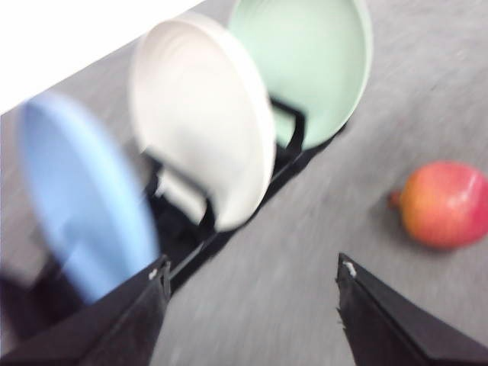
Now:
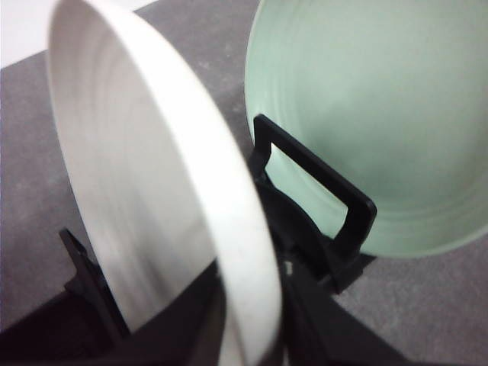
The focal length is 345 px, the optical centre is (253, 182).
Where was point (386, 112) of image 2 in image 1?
[304, 71]
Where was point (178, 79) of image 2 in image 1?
[223, 39]
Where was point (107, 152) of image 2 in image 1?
[162, 106]
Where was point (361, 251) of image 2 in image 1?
[304, 145]
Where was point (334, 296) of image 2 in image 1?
[294, 177]
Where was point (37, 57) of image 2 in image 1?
[61, 84]
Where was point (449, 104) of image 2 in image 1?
[330, 59]
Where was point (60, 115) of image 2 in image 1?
[133, 91]
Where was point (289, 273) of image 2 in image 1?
on the gripper
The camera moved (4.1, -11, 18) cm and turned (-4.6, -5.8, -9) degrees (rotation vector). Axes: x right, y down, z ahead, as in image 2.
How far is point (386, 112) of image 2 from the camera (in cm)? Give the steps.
Same point in image 1: (304, 71)
Lens distortion: small
Without the rotation = (304, 71) rotated by (4.6, 5.8, 9) degrees = (362, 49)
Disparity in y = 49 − 112 = -63 px
Pixels from centre = 49 − 182 = -133 px
Depth = (focal length × move down − pixels from centre × move ahead) ÷ disparity = (345 × (-11) − (-133) × 18) ÷ (-63) = (-3795 − (-2394)) ÷ (-63) = -1401 ÷ (-63) = 22.2 cm
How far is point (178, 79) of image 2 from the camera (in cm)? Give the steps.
Same point in image 1: (223, 39)
Lens distortion: small
Without the rotation = (223, 39) rotated by (4.6, 5.8, 9) degrees = (283, 5)
Disparity in x = 283 − 178 = 105 px
Pixels from centre = 283 − 253 = 30 px
Depth = (focal length × move right − pixels from centre × move ahead) ÷ disparity = (345 × 4.1 − 30 × 18) ÷ 105 = (1414.5 − 540) ÷ 105 = 874.5 ÷ 105 = 8.3 cm
